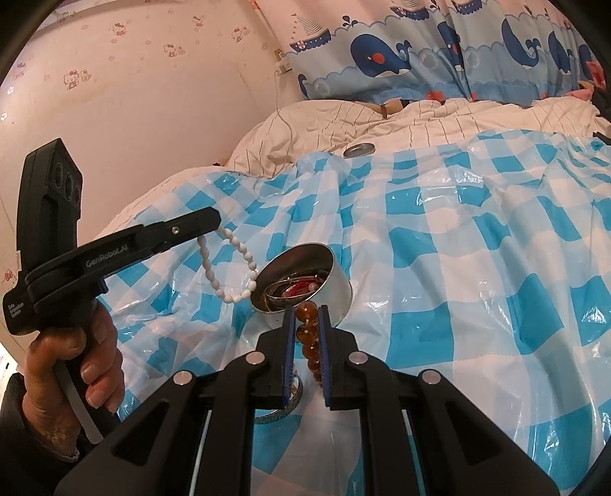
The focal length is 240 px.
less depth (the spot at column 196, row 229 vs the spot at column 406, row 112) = The spot at column 196, row 229
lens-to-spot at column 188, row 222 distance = 15.1 cm
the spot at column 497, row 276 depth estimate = 15.5 cm
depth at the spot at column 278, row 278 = 28.3 cm
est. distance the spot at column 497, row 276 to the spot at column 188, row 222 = 25.5 cm
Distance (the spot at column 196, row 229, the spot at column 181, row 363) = 17.4 cm
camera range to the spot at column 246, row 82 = 105.9 cm
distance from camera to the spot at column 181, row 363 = 22.6 cm
